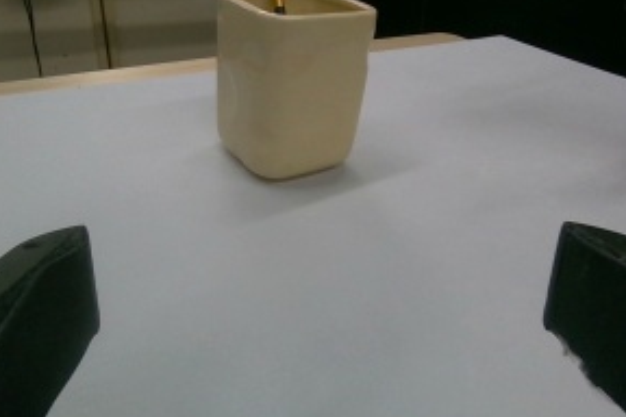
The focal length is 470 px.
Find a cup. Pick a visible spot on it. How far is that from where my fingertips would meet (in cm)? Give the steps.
Where the fingertips would meet: pixel (317, 237), depth ≈ 11.2 cm
Cup: pixel (292, 57), depth ≈ 26.7 cm
Ahead = object depth - fingertip depth = 26.7 - 11.2 = 15.5 cm
Right of the fingertips ≈ 0.1 cm
Down from the fingertips ≈ -9.3 cm
Distance = √(ahead² + right² + down²) = √(15.5² + 0.1² + (-9.3)²) = 18.1 cm
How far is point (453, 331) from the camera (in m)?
0.225
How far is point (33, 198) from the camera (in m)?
0.288
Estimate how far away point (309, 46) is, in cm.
26.8
